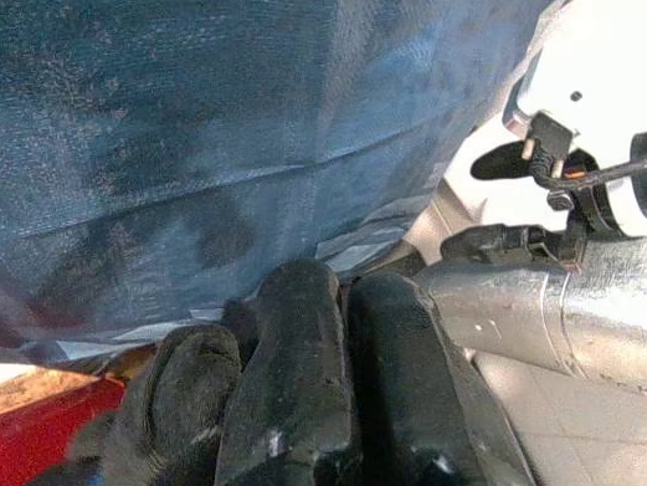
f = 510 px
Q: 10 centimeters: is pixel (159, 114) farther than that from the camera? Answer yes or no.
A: yes
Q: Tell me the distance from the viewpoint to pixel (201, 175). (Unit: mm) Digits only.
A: 297
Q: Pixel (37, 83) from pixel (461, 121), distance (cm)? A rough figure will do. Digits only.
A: 34
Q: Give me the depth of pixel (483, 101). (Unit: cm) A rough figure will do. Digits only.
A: 45
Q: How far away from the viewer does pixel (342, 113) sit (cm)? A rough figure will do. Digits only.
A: 32
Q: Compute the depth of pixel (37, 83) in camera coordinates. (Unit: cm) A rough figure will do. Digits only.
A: 19
